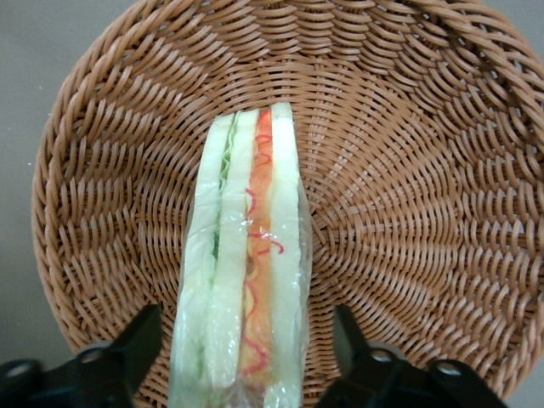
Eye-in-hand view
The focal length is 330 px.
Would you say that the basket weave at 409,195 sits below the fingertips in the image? No.
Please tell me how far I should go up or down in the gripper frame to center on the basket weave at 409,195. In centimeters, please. The gripper should go 5.3 centimeters up.
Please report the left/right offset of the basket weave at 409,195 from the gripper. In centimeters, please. My estimate is 9.7 centimeters right.
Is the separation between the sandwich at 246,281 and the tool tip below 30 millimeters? no
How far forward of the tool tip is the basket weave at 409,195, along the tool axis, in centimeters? That'd be 5.2 centimeters.
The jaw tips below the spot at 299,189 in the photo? Yes.
